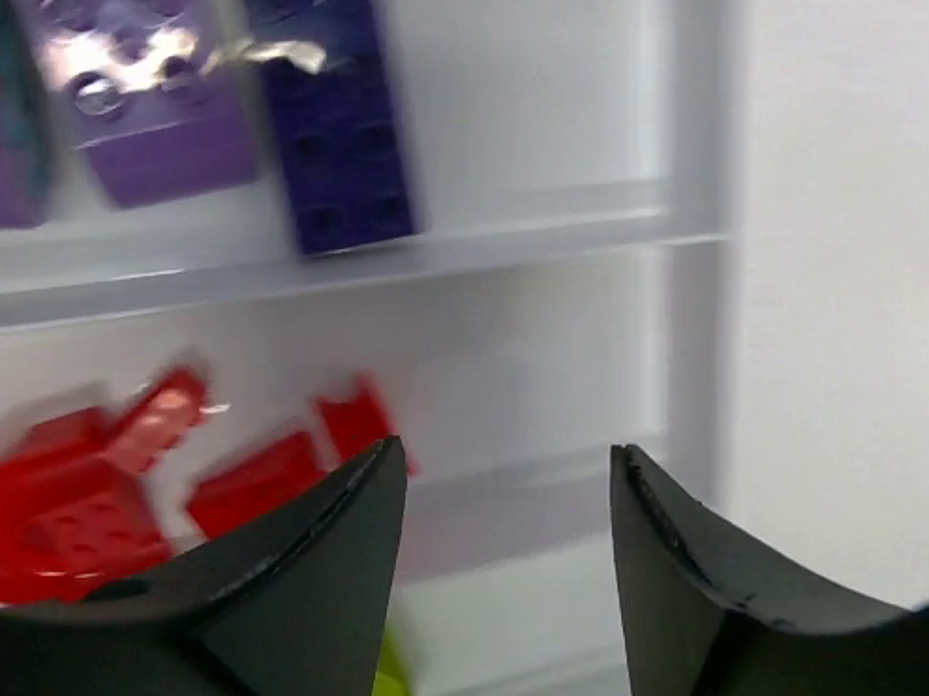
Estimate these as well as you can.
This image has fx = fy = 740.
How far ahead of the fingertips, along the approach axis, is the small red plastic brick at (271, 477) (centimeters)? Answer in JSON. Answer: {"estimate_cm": 1.5}
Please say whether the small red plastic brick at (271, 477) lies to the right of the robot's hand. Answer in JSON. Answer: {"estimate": false}
